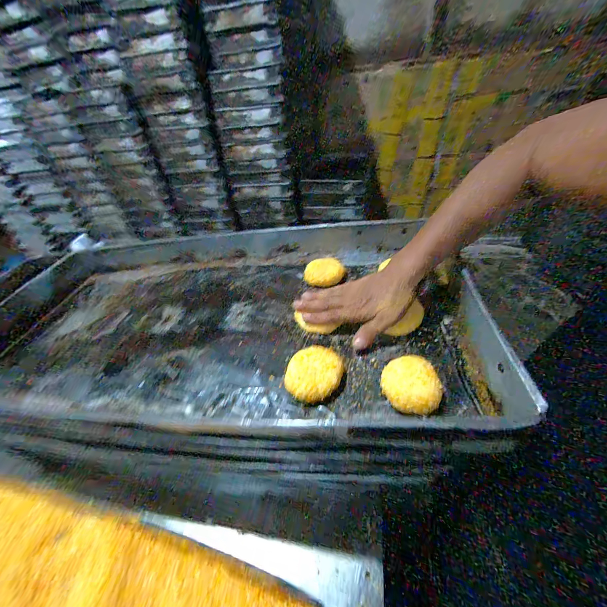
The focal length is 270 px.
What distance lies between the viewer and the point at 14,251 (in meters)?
1.860

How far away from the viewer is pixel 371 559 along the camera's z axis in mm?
354

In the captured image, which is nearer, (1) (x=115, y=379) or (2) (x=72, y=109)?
(1) (x=115, y=379)

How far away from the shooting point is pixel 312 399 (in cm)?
30.5

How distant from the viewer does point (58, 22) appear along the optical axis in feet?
3.845

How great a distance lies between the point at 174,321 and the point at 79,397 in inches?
6.37

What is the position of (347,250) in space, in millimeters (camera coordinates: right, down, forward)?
(86, -105, 524)

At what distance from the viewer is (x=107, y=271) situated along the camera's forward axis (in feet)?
2.083

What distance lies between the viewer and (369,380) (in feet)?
1.075

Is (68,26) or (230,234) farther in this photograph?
(68,26)

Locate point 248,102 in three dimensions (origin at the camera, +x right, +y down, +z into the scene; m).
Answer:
(-0.260, -0.960, 1.272)

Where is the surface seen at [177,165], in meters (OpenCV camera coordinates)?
(-0.686, -0.750, 1.449)

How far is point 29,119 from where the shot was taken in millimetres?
1467

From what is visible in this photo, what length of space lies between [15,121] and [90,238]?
672 millimetres

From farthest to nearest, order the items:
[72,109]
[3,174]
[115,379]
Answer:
[3,174]
[72,109]
[115,379]

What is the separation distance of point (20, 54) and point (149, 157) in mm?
698

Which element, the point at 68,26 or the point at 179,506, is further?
the point at 68,26

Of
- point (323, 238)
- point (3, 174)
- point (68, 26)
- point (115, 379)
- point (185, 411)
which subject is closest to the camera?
point (185, 411)

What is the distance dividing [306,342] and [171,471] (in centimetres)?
31.3

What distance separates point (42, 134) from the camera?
1467 mm

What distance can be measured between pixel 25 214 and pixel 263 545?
2.492 meters

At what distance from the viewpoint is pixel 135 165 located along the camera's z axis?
1.489 m

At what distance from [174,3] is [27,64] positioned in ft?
3.009
